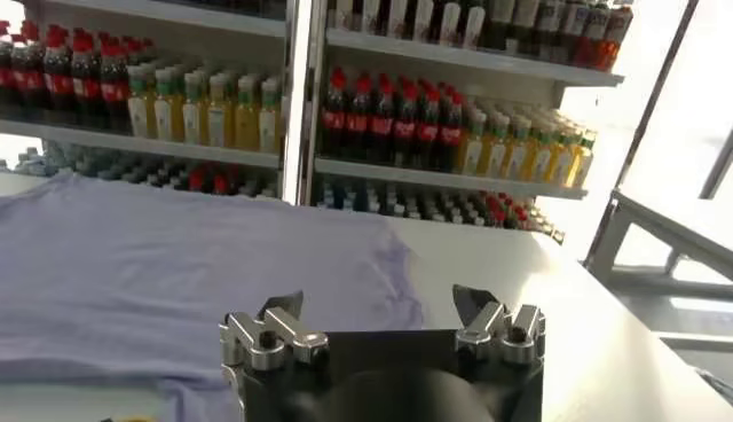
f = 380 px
[request] the depth at the surface at column 124, row 301?
[reply] Roughly 33.9 centimetres
[request] How far does the camera sit from the surface at column 407, row 304?
[reply] Roughly 39.0 centimetres
[request] What depth does the camera see the surface at column 624, row 313 at?
[reply] Roughly 43.1 centimetres
[request] The surface at column 21, row 328 is how far from the camera?
[reply] Roughly 29.7 centimetres
[request] The surface at column 215, row 354 is how far from the camera?
[reply] Roughly 30.0 centimetres
[request] Give the 3D distance separating the surface at column 124, row 301 and the surface at column 377, row 317.
[reply] Roughly 23.0 centimetres
[request] Tell me how far into the scene the surface at column 377, row 317 sits, measured from the camera.
[reply] Roughly 36.5 centimetres
